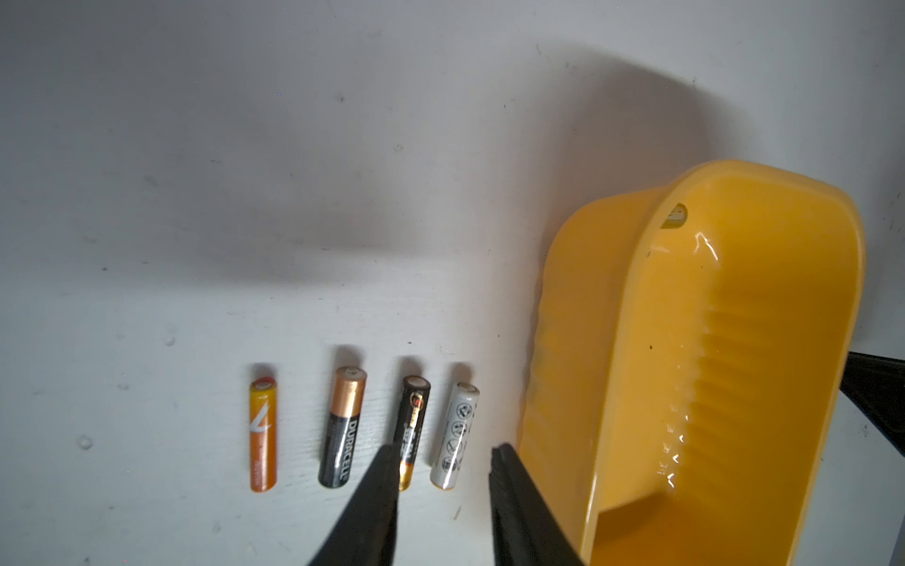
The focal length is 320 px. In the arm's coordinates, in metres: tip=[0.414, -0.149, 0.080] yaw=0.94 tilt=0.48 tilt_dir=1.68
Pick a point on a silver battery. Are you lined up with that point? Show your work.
Silver battery: pixel (463, 399)
Where the gripper would land: (400, 368)
Gap right in the image ~ 0.028 m
Gap up in the image ~ -0.015 m
Image right, in the arm's axes = (cos(yaw), sin(yaw)) = (cos(0.94), sin(0.94)) = (0.590, 0.808)
Image up, in the arm's axes = (-sin(yaw), cos(yaw)) = (-0.808, 0.590)
Move = gap right * image right + gap up * image up = 0.028 * (0.590, 0.808) + (-0.015) * (-0.808, 0.590) = (0.029, 0.014) m
New position = tip + move = (0.414, -0.149) + (0.029, 0.014) = (0.443, -0.135) m
Length of the move = sqrt(0.029**2 + 0.014**2) = 0.032 m
Lined up (within 0.02 m)? 0.032 >= 0.02, so no
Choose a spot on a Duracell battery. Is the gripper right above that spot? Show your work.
Duracell battery: pixel (350, 378)
Where the gripper would land: (400, 368)
Gap right in the image ~ -0.024 m
Gap up in the image ~ 0.004 m
Image right, in the arm's axes = (cos(yaw), sin(yaw)) = (cos(0.94), sin(0.94)) = (0.590, 0.808)
Image up, in the arm's axes = (-sin(yaw), cos(yaw)) = (-0.808, 0.590)
Move = gap right * image right + gap up * image up = -0.024 * (0.590, 0.808) + 0.004 * (-0.808, 0.590) = (-0.017, -0.017) m
New position = tip + move = (0.414, -0.149) + (-0.017, -0.017) = (0.397, -0.166) m
Length of the move = sqrt((-0.017)**2 + (-0.017)**2) = 0.024 m
Lined up (within 0.02 m)? 0.024 >= 0.02, so no
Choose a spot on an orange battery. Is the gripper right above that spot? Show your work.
Orange battery: pixel (262, 392)
Where the gripper would land: (400, 368)
Gap right in the image ~ -0.058 m
Gap up in the image ~ 0.003 m
Image right, in the arm's axes = (cos(yaw), sin(yaw)) = (cos(0.94), sin(0.94)) = (0.590, 0.808)
Image up, in the arm's axes = (-sin(yaw), cos(yaw)) = (-0.808, 0.590)
Move = gap right * image right + gap up * image up = -0.058 * (0.590, 0.808) + 0.003 * (-0.808, 0.590) = (-0.037, -0.045) m
New position = tip + move = (0.414, -0.149) + (-0.037, -0.045) = (0.377, -0.194) m
Length of the move = sqrt((-0.037)**2 + (-0.045)**2) = 0.058 m
Lined up (within 0.02 m)? 0.058 >= 0.02, so no
